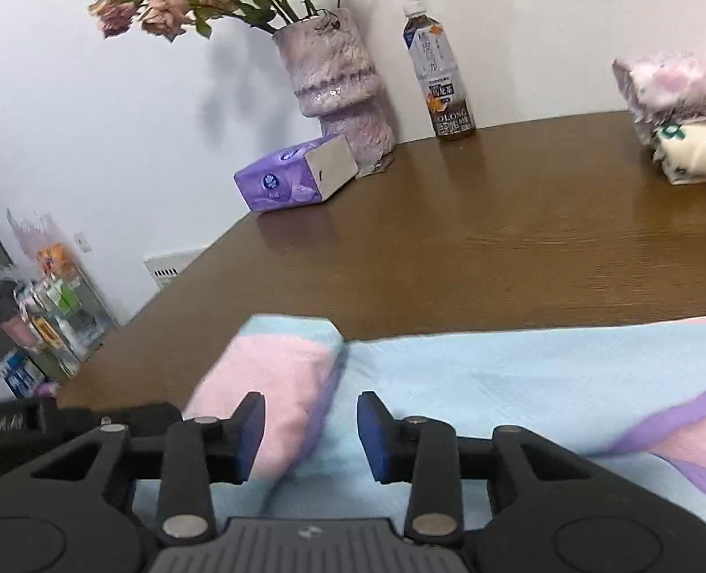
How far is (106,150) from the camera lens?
40.75 inches

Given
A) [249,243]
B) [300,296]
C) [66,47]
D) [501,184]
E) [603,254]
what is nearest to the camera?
[603,254]

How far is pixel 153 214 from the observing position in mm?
1111

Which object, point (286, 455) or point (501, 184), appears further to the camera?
point (501, 184)

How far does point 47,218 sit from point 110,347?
4.896 ft

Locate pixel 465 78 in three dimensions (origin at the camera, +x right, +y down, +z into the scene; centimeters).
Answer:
(17.8, -31.8, 58.7)

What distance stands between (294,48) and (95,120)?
2.584 feet

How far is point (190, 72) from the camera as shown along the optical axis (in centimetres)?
77.6

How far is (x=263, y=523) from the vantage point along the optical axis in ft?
0.178

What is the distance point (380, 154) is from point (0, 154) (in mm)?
1802

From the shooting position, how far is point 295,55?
21.47 inches

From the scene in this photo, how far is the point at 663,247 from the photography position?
0.770 ft

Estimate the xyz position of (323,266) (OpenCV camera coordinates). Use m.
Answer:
(-0.026, -0.018, 0.385)

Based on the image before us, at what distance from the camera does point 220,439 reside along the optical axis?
9.0cm

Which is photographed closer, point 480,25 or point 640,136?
point 640,136

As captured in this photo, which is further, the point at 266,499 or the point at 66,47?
the point at 66,47

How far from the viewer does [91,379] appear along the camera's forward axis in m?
0.361

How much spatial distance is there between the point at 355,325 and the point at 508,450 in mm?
214

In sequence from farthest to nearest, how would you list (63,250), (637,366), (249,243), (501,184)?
(63,250) > (249,243) > (501,184) > (637,366)

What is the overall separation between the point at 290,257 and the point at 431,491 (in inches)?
14.80

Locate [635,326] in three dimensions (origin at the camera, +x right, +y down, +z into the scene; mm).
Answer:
(147, 19, 185)

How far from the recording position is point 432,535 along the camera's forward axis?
0.054m

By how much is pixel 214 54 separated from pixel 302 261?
590mm
